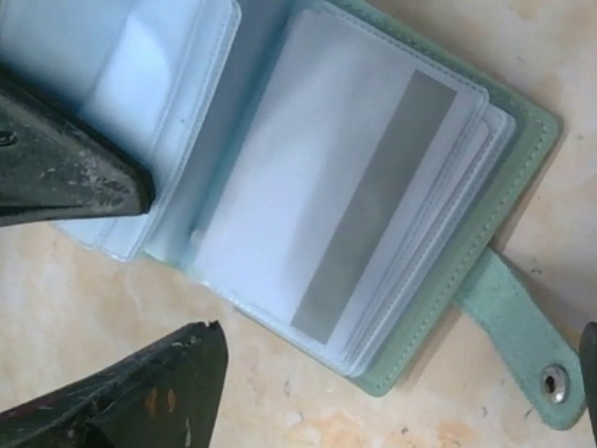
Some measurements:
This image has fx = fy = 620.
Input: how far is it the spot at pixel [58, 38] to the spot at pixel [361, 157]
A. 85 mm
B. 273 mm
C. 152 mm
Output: A
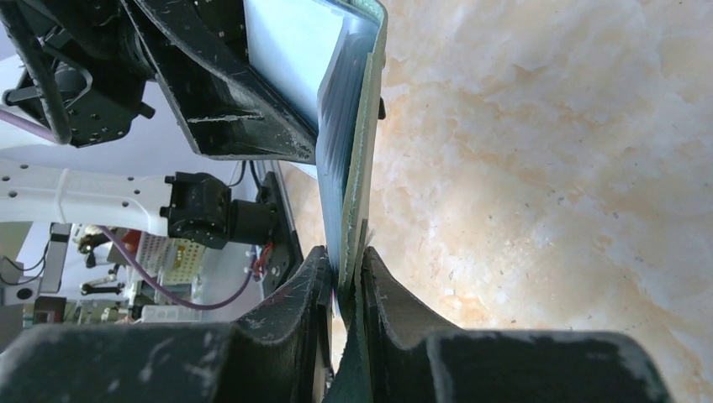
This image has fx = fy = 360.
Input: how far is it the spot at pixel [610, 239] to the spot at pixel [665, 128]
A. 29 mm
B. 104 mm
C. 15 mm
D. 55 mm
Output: D
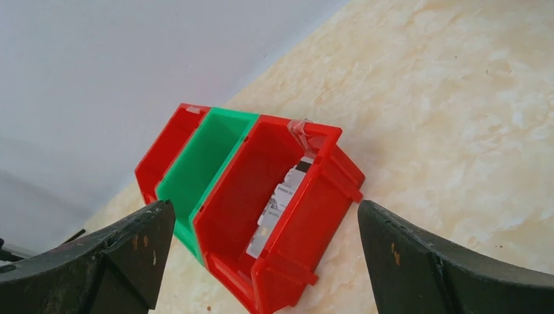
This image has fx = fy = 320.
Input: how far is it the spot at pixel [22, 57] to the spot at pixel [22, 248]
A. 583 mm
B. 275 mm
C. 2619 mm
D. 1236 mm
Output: A
